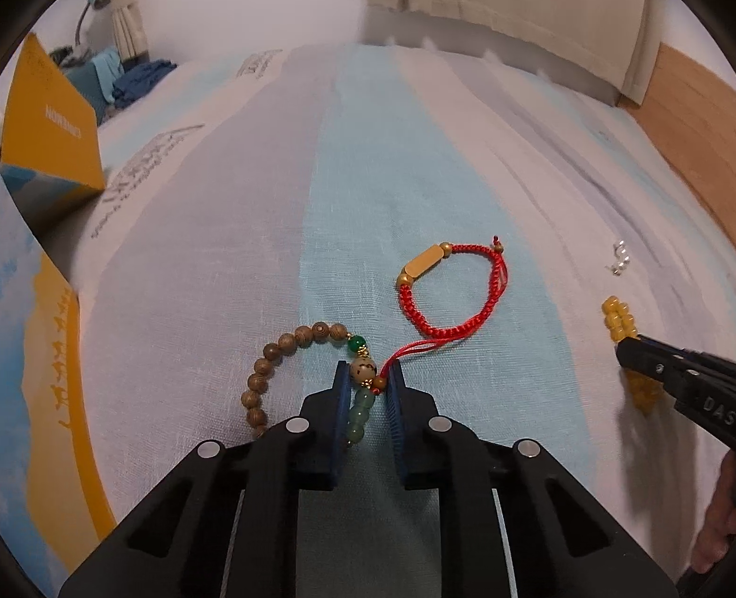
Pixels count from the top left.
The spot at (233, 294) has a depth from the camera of 14.1 centimetres.
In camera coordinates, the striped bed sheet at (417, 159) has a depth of 24.5 centimetres.
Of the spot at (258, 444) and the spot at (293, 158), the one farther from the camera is the spot at (293, 158).
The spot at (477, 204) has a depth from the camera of 20.5 centimetres.
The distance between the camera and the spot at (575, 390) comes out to 11.9 centimetres.
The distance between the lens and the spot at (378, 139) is 26.8 centimetres.
